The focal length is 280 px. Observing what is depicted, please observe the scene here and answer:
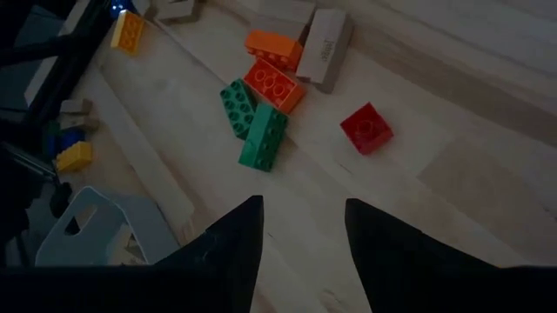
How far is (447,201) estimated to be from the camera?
222mm

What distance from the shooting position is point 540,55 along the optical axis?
8.33 inches

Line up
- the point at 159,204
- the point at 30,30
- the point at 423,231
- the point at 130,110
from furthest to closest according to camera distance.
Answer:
the point at 30,30
the point at 130,110
the point at 159,204
the point at 423,231

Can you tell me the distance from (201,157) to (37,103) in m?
0.452

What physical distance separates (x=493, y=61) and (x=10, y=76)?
36.44 inches

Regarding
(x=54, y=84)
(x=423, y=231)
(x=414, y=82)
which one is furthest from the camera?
(x=54, y=84)

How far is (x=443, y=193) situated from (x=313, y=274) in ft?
0.435

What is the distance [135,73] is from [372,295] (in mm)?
494

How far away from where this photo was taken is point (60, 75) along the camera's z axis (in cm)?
54.7

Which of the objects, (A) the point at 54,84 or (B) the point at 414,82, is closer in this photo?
(B) the point at 414,82

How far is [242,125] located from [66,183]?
0.392 m

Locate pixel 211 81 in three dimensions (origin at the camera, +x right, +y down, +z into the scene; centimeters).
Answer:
(-9.1, -10.1, 37.2)

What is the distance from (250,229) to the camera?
0.080 meters

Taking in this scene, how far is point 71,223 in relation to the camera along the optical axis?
400mm

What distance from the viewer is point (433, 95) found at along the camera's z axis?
242mm

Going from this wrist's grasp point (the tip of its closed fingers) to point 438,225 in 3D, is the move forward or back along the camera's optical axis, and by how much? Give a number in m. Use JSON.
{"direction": "forward", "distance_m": 0.113}

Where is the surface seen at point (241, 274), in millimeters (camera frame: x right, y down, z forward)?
(-10, 30, 73)

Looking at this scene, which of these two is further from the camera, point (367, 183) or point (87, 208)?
point (87, 208)

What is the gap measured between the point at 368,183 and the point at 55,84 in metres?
0.625

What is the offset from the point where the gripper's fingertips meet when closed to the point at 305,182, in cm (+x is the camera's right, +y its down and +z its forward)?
(1.4, 0.6, 17.4)

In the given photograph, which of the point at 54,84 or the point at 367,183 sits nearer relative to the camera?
the point at 367,183

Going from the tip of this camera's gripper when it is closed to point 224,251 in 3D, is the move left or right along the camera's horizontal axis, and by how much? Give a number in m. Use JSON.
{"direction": "left", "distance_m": 0.023}

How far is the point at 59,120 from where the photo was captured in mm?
538

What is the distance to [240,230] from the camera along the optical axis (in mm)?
74

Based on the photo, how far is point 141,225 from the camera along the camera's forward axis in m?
0.320

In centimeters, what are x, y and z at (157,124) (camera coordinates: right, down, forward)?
(-18.0, -4.8, 40.9)

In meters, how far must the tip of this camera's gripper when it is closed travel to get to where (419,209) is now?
0.161
